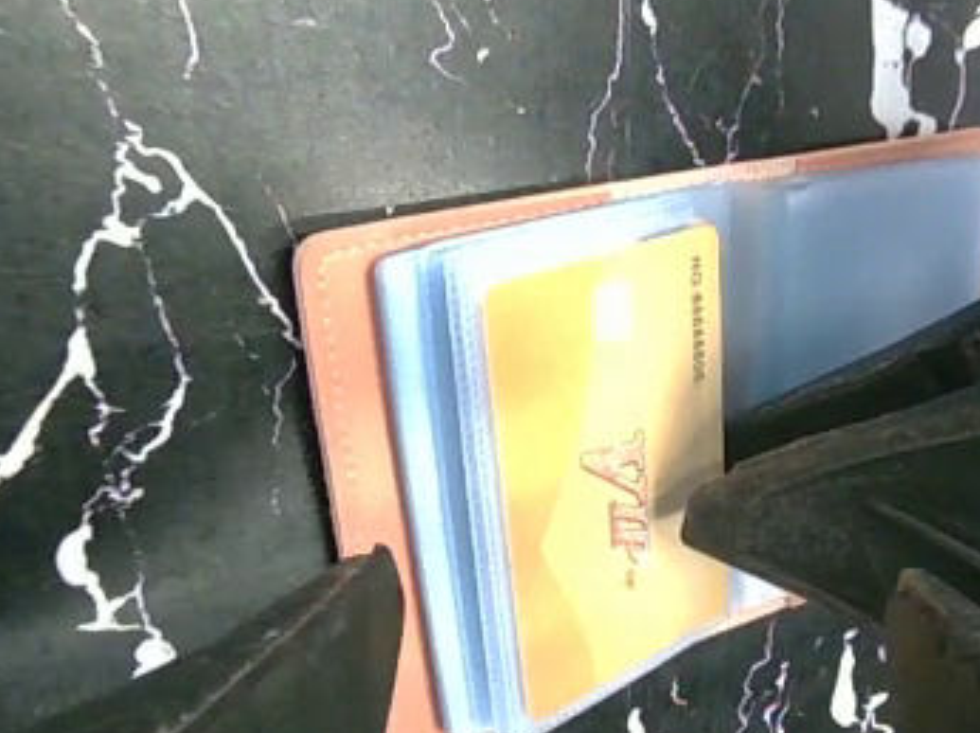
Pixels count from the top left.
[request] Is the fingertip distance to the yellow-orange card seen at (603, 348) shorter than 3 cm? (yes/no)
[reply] No
